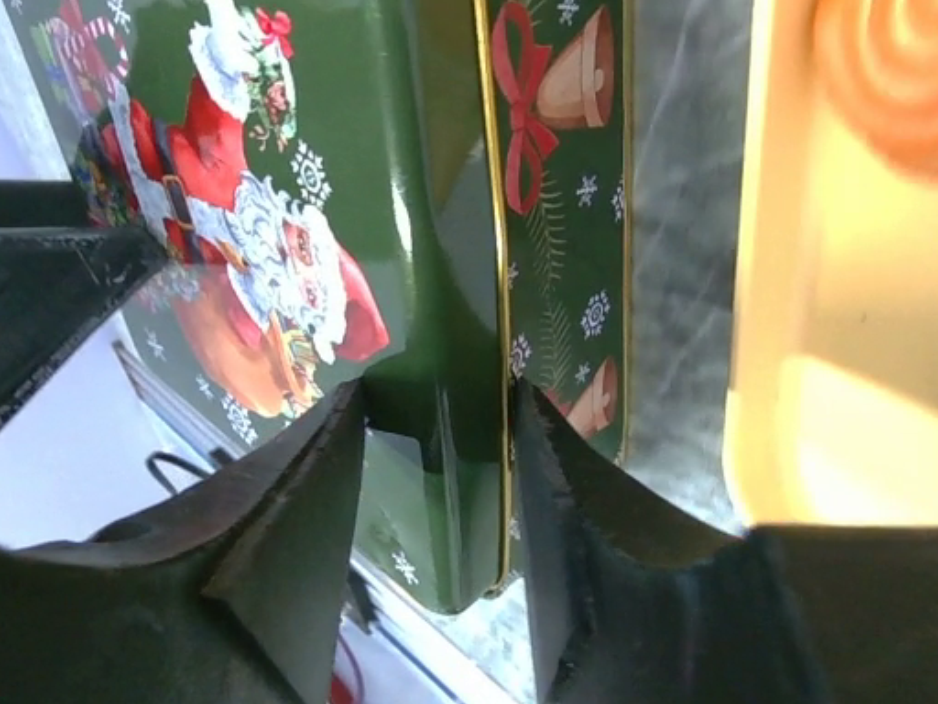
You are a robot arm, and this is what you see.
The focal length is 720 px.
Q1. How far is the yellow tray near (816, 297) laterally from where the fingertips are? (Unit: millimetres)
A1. 69 right

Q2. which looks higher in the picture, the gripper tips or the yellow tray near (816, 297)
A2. the yellow tray near (816, 297)

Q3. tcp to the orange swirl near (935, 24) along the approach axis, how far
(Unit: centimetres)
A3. 0.5

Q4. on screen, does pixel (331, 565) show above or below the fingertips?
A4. below

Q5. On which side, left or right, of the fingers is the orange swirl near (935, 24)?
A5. right

